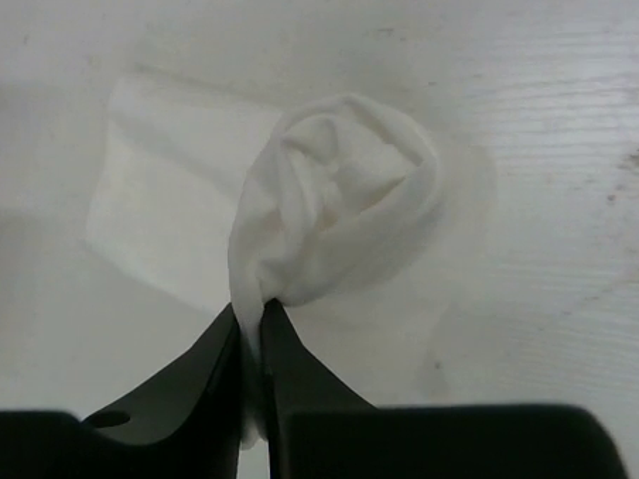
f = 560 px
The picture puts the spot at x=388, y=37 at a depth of 256 mm.
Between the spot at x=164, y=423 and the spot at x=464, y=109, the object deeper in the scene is the spot at x=464, y=109.
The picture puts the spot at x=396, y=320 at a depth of 259 mm.
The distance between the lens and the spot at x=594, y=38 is 230 mm.
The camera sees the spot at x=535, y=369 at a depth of 241 mm.
